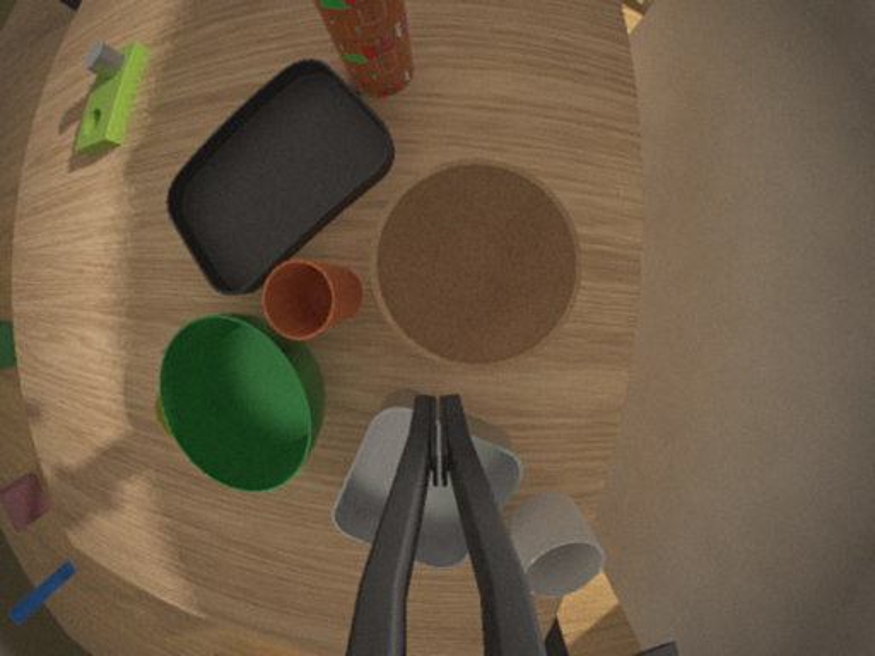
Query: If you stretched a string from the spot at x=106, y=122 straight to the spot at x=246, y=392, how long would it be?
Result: approximately 345 millimeters
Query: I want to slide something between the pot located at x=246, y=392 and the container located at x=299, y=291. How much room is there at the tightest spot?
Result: approximately 11 millimeters
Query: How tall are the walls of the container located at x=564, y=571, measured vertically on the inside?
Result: approximately 72 millimeters
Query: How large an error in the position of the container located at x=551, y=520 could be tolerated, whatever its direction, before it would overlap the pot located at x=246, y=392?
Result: approximately 182 millimeters
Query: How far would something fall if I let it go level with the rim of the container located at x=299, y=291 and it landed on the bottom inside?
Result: approximately 72 millimeters
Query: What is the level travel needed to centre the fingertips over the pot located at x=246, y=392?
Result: approximately 153 millimeters
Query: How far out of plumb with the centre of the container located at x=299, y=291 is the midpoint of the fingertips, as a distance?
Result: approximately 93 millimeters
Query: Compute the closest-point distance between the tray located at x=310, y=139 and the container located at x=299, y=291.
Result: approximately 24 millimeters
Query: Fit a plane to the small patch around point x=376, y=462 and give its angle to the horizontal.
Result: approximately 0°
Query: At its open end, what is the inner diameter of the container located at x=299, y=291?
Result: approximately 44 millimeters
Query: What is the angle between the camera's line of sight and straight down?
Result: approximately 8°
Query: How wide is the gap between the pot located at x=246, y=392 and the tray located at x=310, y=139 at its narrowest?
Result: approximately 17 millimeters
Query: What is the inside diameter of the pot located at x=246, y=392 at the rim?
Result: approximately 131 millimeters
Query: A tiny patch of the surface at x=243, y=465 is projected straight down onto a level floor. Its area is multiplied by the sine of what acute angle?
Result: approximately 8°
